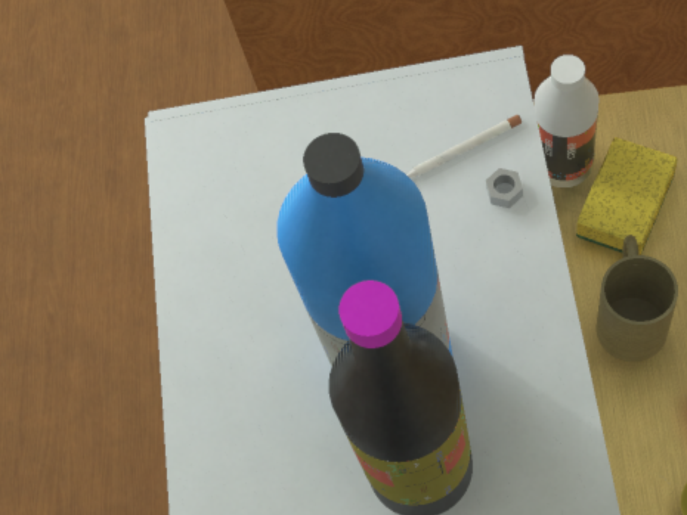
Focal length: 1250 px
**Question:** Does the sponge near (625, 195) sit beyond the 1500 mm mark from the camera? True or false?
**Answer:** False.

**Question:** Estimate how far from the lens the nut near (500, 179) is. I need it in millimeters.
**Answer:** Approx. 971 mm.

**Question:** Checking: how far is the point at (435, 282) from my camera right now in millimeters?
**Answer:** Approx. 771 mm.

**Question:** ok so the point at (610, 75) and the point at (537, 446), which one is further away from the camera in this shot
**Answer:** The point at (610, 75).

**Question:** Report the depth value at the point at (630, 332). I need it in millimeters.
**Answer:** Approx. 1105 mm.

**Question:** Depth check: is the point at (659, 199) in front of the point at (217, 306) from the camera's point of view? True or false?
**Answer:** False.

